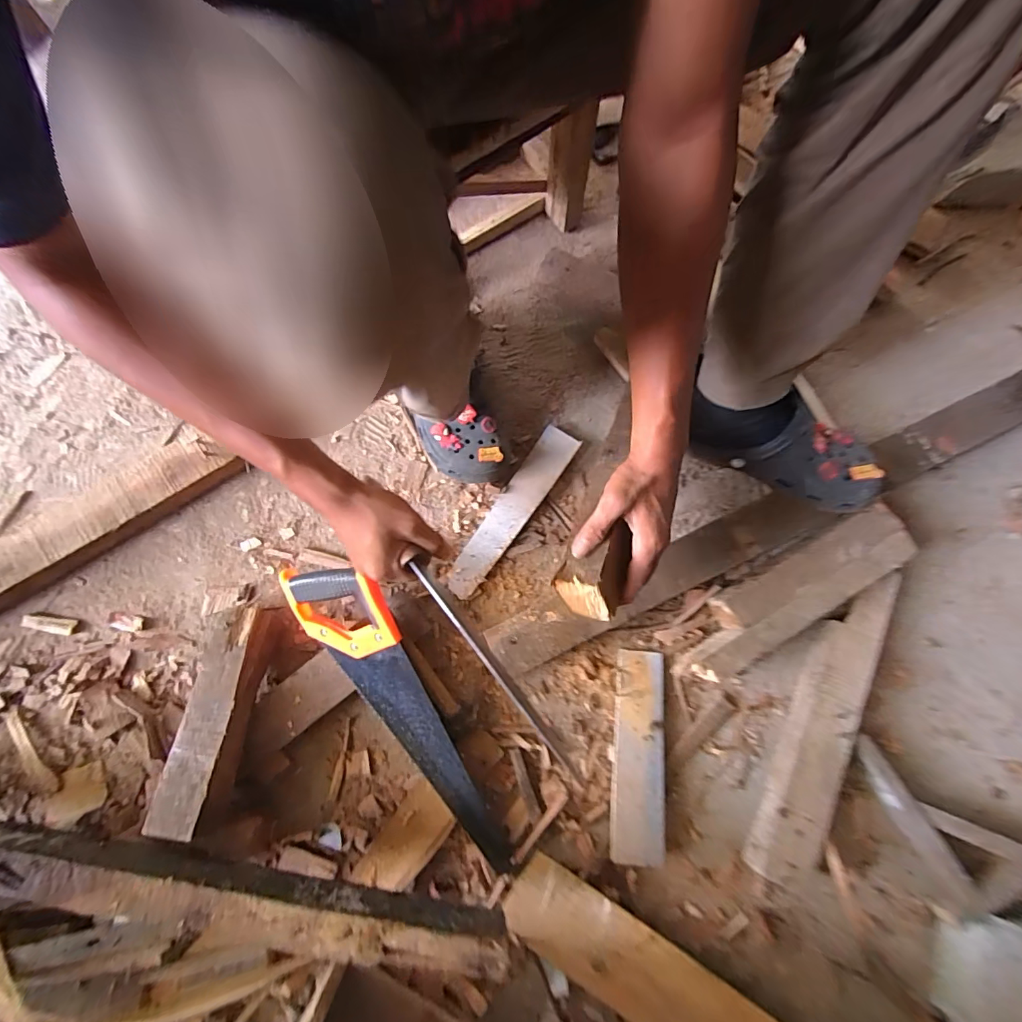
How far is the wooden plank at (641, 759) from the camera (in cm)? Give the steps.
Edges: (636, 649), (635, 867)
Real size ≈ 27.0 cm
Size in the image = √((636 - 635)² + (867 - 649)²) = 218 px
Focal length ≈ 460 px
Distance = focal length × real size / size in the image = 460 × 27.0 / 218 = 57.0 cm
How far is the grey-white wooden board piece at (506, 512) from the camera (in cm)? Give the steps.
Edges: (566, 433), (452, 593)
Real size ≈ 26.9 cm
Size in the image = √((566 - 452)² + (593 - 433)²) = 196 px
Distance = focal length × real size / size in the image = 460 × 26.9 / 196 = 63.1 cm
